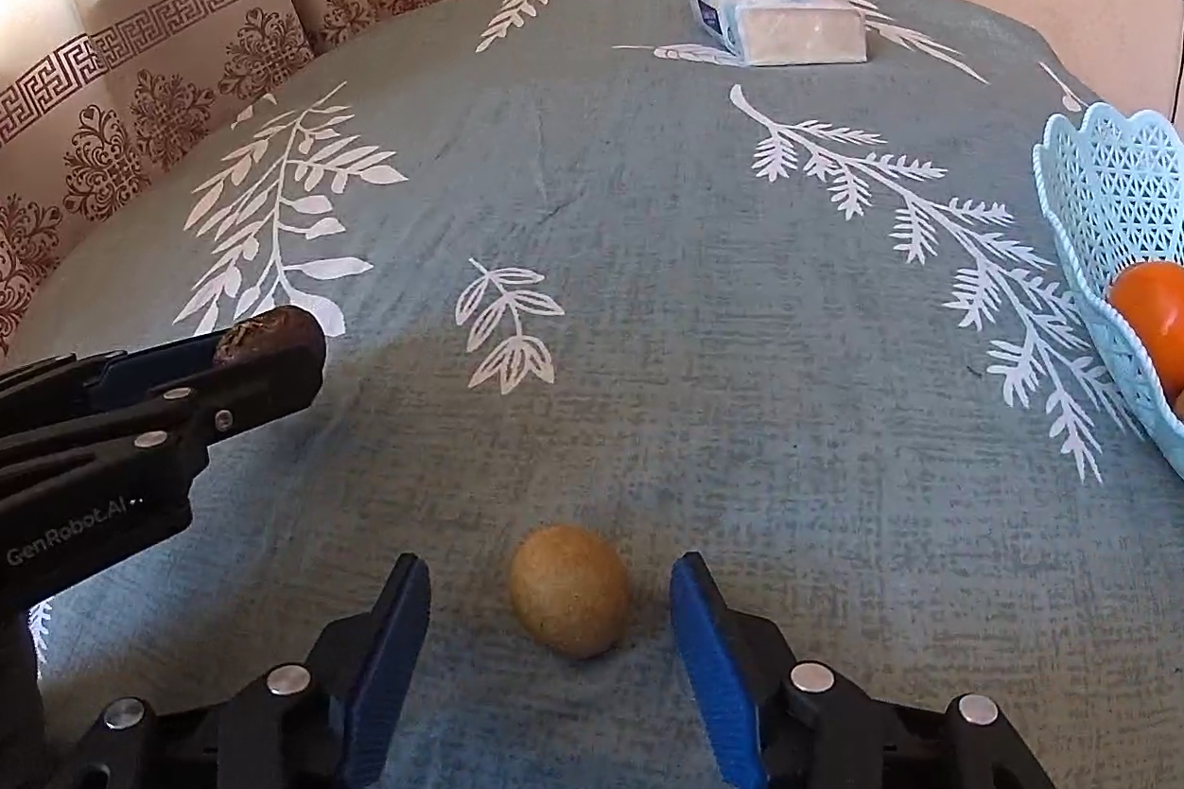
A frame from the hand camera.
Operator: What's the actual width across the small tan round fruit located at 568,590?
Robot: ~2.5 centimeters
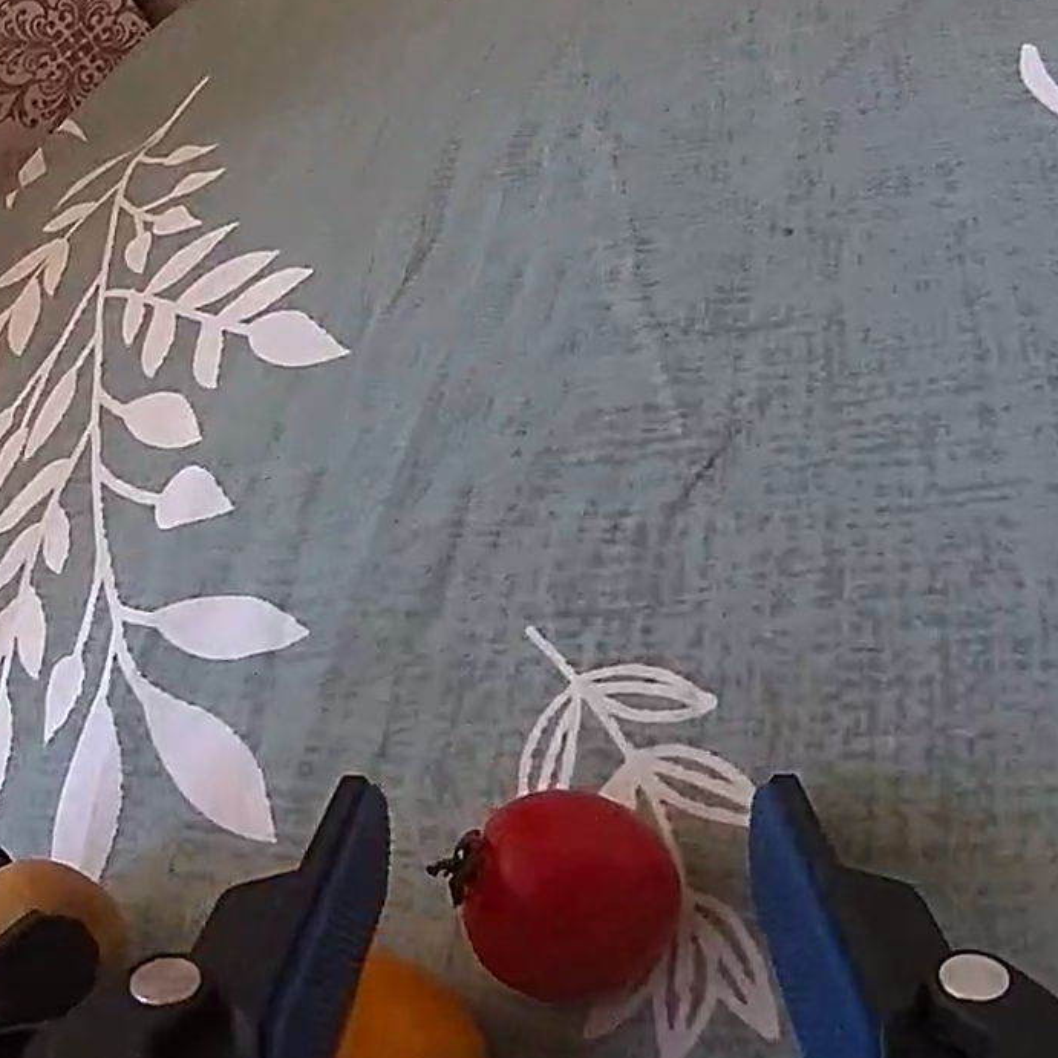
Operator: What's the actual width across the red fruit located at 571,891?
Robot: ~2.9 centimeters
